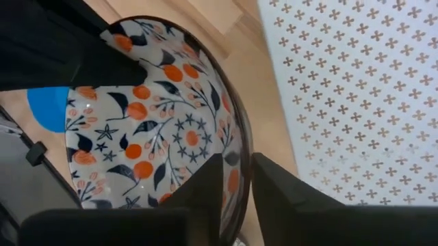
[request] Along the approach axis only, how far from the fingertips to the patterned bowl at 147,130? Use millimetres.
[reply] 49 millimetres
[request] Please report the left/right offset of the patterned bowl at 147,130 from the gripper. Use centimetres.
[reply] left: 6.0 centimetres
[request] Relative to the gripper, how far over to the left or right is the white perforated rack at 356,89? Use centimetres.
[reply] right: 9.7 centimetres
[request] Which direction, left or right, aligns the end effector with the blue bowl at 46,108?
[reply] left
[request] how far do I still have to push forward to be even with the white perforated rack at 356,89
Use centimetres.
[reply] 7.2 centimetres
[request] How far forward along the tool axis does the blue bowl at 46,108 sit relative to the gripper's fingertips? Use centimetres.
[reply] 29.1 centimetres
